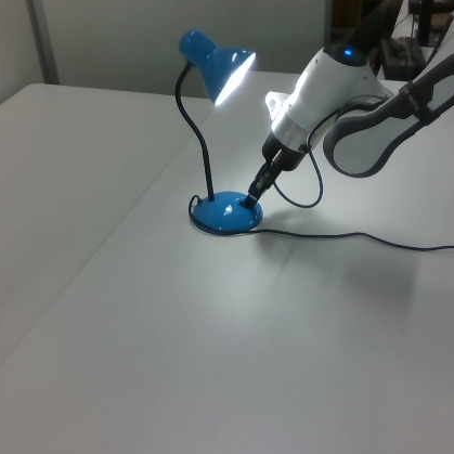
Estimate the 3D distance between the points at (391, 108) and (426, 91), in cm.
5.2
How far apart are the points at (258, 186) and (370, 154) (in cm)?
24.6
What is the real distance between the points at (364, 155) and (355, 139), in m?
0.028
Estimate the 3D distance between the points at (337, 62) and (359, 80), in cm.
4.8
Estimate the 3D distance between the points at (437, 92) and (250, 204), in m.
0.437
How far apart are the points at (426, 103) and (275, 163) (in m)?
0.300
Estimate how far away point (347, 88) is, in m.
1.035
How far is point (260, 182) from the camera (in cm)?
118.2
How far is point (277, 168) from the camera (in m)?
1.167
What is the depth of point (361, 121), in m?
0.980
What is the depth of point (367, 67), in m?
1.035
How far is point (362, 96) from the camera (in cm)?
105.1
